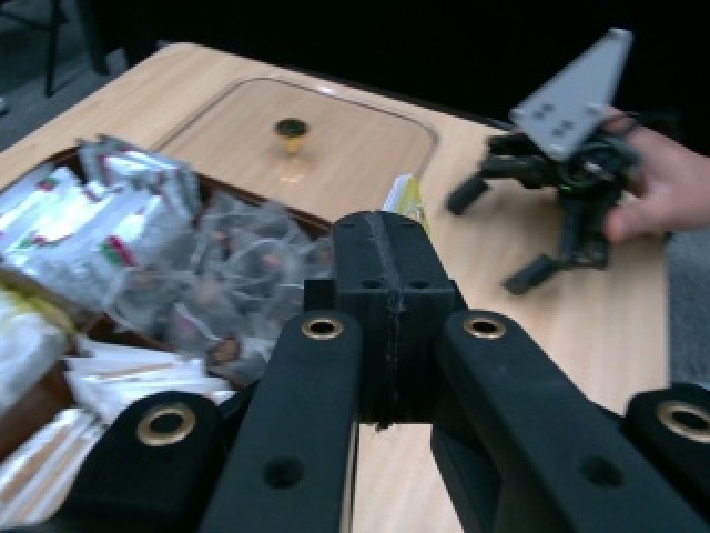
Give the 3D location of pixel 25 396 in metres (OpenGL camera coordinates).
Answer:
(-0.175, -0.069, -0.248)

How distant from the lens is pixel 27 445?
0.234 metres

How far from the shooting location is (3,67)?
5.839 ft

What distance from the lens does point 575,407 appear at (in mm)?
62

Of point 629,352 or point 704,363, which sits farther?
point 704,363

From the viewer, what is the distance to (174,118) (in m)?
0.504

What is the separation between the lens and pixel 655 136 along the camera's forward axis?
34.1 centimetres

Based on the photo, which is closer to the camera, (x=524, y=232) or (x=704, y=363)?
(x=524, y=232)

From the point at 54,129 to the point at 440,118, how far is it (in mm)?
406

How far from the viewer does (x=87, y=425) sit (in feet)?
0.798

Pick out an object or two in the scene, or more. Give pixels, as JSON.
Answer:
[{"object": "small yellow-edged sachet", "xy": [404, 200]}]

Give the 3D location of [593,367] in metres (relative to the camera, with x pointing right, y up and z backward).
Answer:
(0.168, -0.071, -0.344)

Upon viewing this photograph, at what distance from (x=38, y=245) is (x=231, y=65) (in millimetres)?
366

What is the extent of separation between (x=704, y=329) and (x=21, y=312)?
51.79 inches

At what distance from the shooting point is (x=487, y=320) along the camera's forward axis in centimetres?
8.3

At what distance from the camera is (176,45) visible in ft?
1.986

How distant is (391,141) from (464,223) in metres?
0.131
